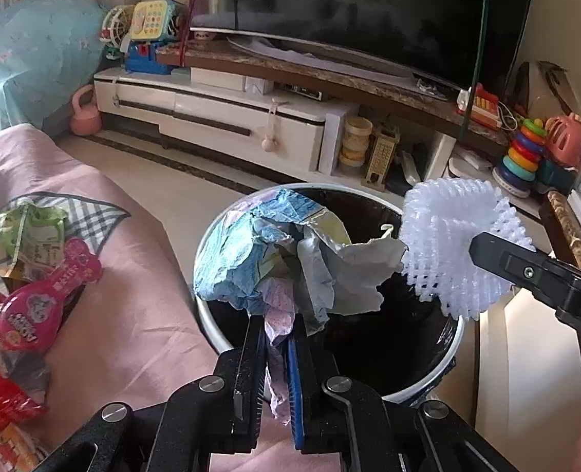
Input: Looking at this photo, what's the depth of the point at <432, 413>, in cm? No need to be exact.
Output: 6 cm
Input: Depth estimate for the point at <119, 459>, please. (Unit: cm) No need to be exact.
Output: 5 cm
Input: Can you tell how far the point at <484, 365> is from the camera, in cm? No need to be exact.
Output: 62 cm
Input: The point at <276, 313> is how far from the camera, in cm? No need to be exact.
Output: 10 cm
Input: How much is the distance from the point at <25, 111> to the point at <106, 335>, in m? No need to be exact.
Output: 1.44 m
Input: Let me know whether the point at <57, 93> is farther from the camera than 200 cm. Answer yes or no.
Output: no
